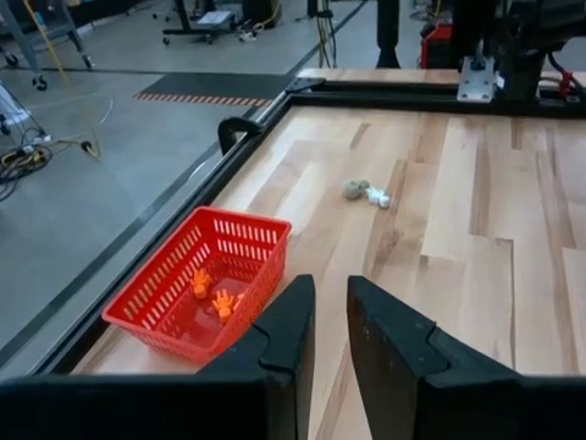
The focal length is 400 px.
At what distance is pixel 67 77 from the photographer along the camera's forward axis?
3.81m

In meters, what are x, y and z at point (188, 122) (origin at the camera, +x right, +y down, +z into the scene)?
(-0.718, -0.667, 2.725)

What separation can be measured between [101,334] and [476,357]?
391 millimetres

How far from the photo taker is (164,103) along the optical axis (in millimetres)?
3034

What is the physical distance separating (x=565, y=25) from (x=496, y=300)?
1.247 ft

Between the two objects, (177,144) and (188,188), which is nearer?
(188,188)

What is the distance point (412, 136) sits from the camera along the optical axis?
0.59 meters

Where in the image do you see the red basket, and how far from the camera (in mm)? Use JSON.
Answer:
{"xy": [194, 287], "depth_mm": 393}

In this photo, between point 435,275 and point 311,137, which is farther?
point 311,137

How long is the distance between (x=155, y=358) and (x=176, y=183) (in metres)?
1.89

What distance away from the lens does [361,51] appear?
321.8cm

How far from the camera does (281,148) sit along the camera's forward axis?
609 mm

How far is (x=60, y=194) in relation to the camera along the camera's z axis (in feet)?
7.31

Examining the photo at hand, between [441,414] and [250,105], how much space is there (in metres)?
2.89

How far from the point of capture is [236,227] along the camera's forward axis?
1.354 ft

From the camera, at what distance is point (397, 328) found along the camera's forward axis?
74 millimetres

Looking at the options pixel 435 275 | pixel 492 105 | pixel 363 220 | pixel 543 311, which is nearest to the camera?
pixel 543 311

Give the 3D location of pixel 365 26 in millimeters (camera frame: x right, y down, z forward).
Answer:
(680, -1815, 3703)
